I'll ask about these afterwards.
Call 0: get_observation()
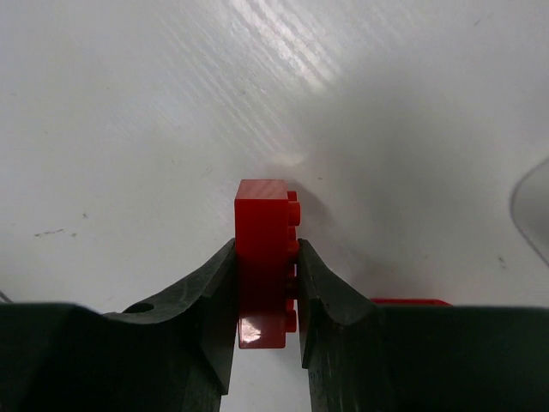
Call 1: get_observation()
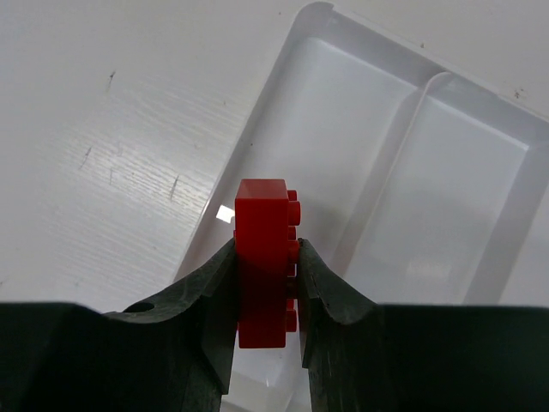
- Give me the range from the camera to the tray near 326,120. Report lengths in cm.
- The camera is 24.3 cm from the tray near 326,120.
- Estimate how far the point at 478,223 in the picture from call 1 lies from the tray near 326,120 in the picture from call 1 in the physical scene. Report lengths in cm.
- Straight line: 13.7 cm.
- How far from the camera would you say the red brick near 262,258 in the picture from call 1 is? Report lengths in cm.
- Roughly 12.3 cm.
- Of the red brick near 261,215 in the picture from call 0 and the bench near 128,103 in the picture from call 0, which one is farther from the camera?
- That would be the bench.
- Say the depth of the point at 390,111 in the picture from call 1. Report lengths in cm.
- 24.7 cm.
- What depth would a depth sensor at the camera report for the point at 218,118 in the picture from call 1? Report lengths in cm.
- The camera is 23.9 cm from the point at 218,118 in the picture from call 1.
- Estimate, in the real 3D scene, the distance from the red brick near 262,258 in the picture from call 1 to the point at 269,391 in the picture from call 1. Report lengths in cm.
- The distance is about 16.1 cm.
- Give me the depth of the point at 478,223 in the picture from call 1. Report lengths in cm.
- 24.8 cm from the camera.
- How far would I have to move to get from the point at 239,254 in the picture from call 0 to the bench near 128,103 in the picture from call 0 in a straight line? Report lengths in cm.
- That's roughly 9.9 cm.
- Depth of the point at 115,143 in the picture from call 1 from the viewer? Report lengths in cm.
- It's about 23.3 cm away.
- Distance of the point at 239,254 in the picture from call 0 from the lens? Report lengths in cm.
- Close to 12.3 cm.
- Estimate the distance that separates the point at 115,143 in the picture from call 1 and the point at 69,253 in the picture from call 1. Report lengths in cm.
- Estimated: 8.2 cm.
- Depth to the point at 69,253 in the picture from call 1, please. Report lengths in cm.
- 23.0 cm or so.
